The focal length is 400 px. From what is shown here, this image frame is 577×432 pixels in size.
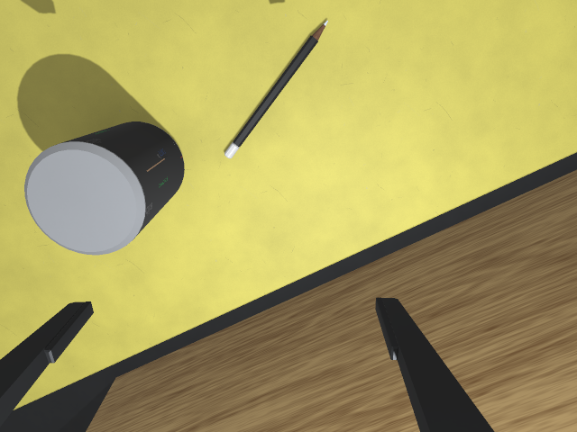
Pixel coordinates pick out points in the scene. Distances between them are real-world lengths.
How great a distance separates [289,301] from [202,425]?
1.233 feet

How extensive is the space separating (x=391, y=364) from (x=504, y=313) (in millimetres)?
212

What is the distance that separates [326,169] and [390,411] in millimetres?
462

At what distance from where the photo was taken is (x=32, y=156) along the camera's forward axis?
1.138 feet

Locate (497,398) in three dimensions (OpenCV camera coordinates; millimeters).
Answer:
(293, 256, 564)

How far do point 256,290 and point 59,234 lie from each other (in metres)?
0.19

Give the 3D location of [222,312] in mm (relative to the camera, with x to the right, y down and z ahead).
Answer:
(-66, 97, 401)

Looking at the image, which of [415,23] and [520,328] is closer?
[415,23]

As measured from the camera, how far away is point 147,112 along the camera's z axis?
1.097ft

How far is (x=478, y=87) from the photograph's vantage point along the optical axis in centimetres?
32.8

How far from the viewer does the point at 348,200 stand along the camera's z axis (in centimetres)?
36.1

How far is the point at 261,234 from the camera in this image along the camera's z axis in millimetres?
372

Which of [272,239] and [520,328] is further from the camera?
[520,328]

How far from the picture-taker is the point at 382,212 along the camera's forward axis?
1.198ft

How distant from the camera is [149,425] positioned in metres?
0.90

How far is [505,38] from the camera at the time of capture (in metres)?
0.32

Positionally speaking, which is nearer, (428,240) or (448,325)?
(448,325)
